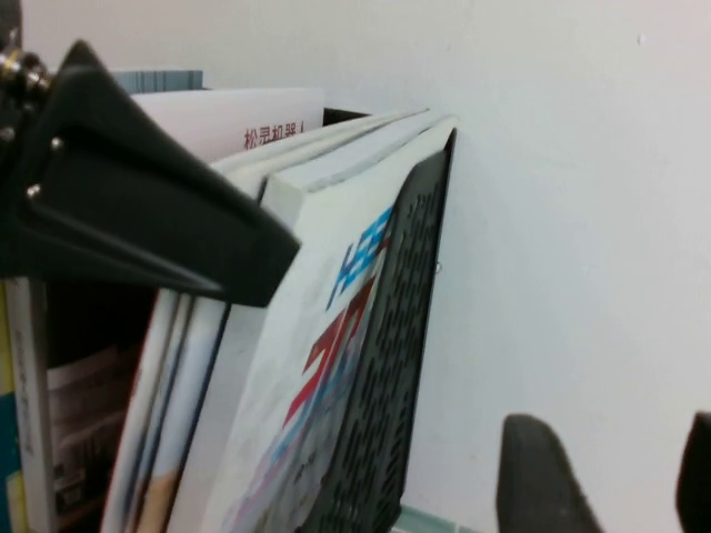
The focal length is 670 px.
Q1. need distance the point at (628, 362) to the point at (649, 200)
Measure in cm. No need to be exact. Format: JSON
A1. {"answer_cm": 10}

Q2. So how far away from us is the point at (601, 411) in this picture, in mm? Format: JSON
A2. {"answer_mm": 429}

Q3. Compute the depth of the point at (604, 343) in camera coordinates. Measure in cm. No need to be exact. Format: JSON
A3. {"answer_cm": 42}

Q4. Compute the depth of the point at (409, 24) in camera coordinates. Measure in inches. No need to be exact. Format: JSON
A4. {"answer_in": 16}

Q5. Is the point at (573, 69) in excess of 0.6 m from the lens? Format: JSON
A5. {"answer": false}

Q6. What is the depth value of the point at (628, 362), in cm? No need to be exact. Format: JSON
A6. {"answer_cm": 41}

